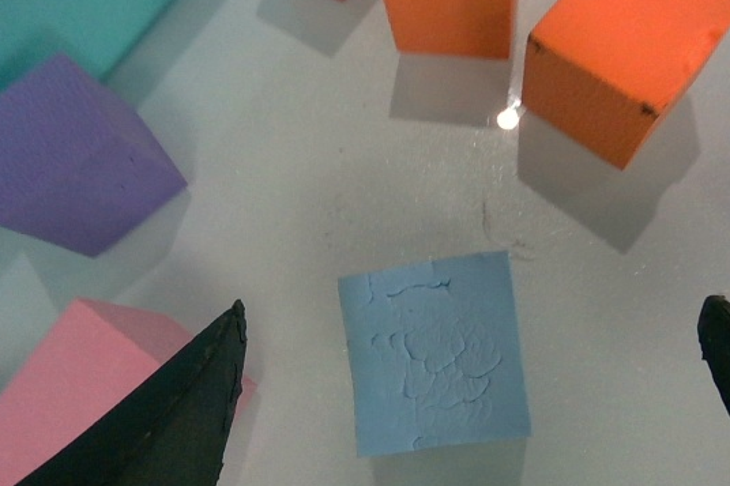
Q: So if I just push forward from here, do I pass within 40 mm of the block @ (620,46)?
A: no
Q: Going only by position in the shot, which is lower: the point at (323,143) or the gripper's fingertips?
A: The gripper's fingertips are lower in the shot.
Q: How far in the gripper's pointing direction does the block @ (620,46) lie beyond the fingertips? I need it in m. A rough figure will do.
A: Roughly 0.14 m ahead of the tips.
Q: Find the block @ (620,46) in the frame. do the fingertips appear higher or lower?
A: In the frame, the fingertips appear lower than the block @ (620,46).
